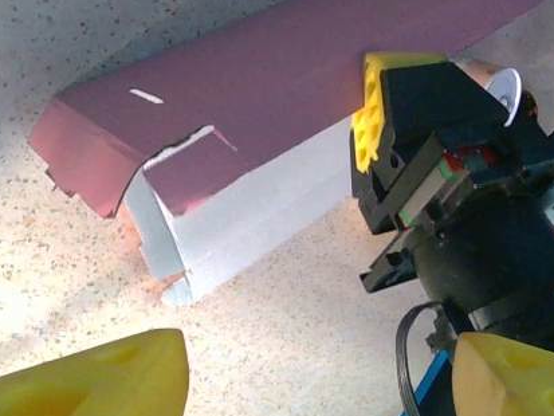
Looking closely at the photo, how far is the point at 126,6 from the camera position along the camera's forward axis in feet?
0.981

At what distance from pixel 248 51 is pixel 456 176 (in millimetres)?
150

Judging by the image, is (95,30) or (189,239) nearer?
(95,30)

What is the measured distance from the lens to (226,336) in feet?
1.555

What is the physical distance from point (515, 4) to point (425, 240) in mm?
170

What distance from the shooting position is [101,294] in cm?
37.3

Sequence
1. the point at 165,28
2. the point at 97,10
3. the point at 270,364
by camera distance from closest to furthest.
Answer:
the point at 97,10 → the point at 165,28 → the point at 270,364

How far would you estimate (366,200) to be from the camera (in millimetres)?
225

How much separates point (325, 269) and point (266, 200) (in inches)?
4.98

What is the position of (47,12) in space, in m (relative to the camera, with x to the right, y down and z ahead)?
(-0.121, -0.103, 0.276)

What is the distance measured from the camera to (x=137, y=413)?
0.075m

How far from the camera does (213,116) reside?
0.217 m

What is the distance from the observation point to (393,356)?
70.2cm

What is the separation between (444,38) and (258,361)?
0.362 metres

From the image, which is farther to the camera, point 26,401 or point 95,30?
point 95,30

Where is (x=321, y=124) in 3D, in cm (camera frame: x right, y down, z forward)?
(1.9, -3.6, 22.4)

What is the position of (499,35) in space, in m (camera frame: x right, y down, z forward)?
(0.250, -0.193, 0.555)

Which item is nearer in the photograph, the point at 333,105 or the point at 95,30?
the point at 333,105

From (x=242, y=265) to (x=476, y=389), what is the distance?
373 millimetres

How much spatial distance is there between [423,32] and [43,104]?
21.1 cm

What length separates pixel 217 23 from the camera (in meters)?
0.339

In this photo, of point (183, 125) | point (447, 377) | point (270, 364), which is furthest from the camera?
point (447, 377)

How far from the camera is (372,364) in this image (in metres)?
0.672
